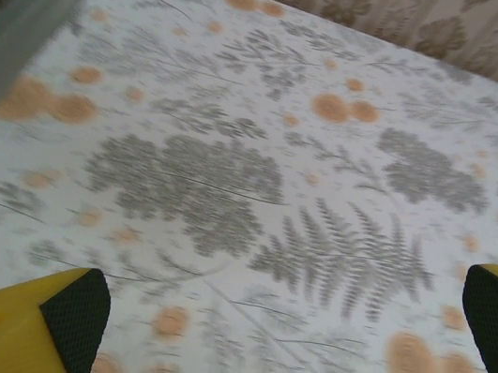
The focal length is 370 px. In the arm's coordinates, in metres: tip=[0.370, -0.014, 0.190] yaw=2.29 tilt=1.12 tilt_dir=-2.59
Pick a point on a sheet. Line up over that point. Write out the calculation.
Sheet: pixel (284, 185)
Spot straight below the gripper: (196, 362)
Offset right in the picture ≈ 0.060 m
Offset up in the picture ≈ 0.136 m
Picture right, in the arm's axes = (cos(yaw), sin(yaw)) = (cos(2.29), sin(2.29)) = (-0.659, 0.752)
Picture up, in the arm's axes = (-sin(yaw), cos(yaw)) = (-0.752, -0.659)
Move = offset right * picture right + offset up * picture up = 0.060 * (-0.659, 0.752) + 0.136 * (-0.752, -0.659) = (-0.142, -0.045) m
Goal = tip + move = (0.370, -0.014) + (-0.142, -0.045) = (0.228, -0.059) m
Distance to move = sqrt((-0.142)^2 + (-0.045)^2) = 0.149 m
Lined up already (within 0.02 m)? 0.149 >= 0.02, so no
